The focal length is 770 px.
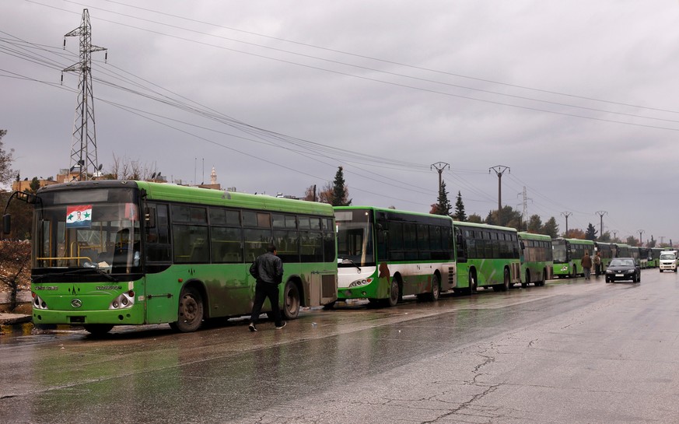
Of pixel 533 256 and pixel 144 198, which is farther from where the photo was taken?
pixel 533 256

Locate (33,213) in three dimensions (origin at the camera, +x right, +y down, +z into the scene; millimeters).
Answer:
(-6420, 33, 16250)

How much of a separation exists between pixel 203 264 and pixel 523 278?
105 feet

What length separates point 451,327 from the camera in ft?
55.3

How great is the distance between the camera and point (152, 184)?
15.8 m

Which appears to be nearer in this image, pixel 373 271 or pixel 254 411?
pixel 254 411

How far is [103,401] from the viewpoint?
802cm

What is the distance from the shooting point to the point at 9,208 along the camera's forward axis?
2124 inches

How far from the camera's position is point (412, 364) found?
10852 millimetres

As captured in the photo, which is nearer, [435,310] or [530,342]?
[530,342]

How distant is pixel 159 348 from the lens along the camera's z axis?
13.3 meters

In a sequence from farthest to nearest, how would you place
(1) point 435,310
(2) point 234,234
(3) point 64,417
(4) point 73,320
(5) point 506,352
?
(1) point 435,310, (2) point 234,234, (4) point 73,320, (5) point 506,352, (3) point 64,417

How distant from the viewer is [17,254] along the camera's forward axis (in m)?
25.1

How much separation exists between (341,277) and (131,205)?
11228 mm

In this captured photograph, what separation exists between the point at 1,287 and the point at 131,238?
16.6 metres

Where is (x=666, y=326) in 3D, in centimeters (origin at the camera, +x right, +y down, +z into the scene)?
(735, 257, 1741)

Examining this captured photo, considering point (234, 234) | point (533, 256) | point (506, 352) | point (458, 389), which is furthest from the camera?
point (533, 256)

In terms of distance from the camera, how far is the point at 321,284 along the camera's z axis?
21.7m

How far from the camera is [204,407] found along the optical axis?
764 centimetres

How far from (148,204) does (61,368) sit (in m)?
5.38

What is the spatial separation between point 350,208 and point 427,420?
61.6 ft

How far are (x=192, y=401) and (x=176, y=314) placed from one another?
27.3ft

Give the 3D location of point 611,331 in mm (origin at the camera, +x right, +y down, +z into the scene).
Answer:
(5690, 2487, 16172)
